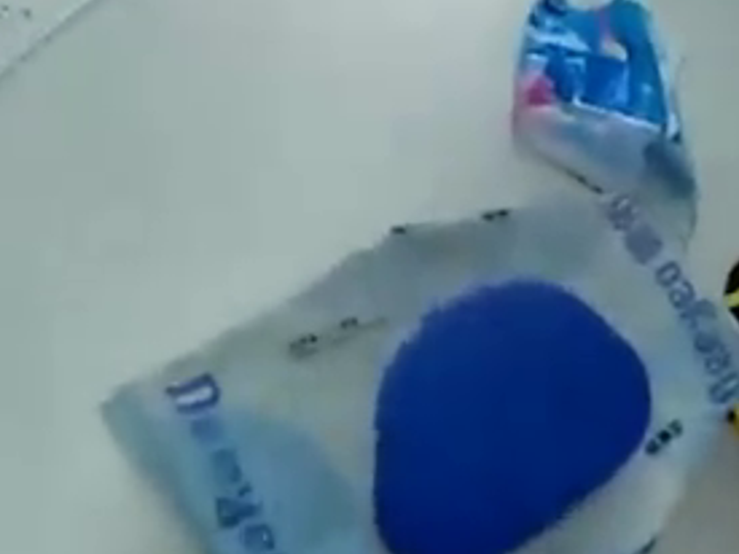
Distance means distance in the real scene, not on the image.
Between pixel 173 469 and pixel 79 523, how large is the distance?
3.0 centimetres

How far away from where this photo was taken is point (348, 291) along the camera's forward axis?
0.528ft

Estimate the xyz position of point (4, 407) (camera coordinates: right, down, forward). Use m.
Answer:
(-0.102, 0.034, 0.133)

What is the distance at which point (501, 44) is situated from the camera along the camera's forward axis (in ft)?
0.922

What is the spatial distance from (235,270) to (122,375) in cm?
4.8

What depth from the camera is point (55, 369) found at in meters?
0.143

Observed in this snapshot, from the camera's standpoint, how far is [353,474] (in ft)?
0.457

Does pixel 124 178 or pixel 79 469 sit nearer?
pixel 79 469

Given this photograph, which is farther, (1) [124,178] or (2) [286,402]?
(1) [124,178]

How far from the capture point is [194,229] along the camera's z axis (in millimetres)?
177

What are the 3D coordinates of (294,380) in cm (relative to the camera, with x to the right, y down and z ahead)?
(-1.9, 2.7, 14.5)

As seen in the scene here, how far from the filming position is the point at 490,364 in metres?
0.165

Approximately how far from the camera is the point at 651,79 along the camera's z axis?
229 millimetres

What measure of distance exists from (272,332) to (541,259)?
100 mm

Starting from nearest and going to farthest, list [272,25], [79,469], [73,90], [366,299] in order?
1. [79,469]
2. [366,299]
3. [73,90]
4. [272,25]

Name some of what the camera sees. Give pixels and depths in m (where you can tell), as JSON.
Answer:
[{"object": "pack", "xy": [600, 79], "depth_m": 0.240}, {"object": "clear plastic bag", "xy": [286, 509]}]

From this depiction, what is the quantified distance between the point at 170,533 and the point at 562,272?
152 millimetres

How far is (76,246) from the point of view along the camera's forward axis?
0.535 feet
